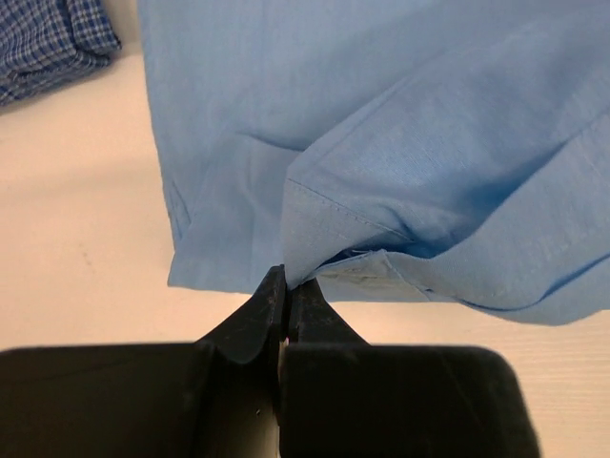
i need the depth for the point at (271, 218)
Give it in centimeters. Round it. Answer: 25 cm
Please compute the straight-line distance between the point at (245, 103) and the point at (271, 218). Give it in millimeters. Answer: 75 mm
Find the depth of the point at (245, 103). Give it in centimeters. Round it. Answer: 24 cm
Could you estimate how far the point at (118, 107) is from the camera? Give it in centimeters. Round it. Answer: 26 cm
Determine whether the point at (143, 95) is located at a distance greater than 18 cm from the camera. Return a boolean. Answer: True
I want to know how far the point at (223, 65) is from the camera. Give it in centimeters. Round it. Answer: 24 cm
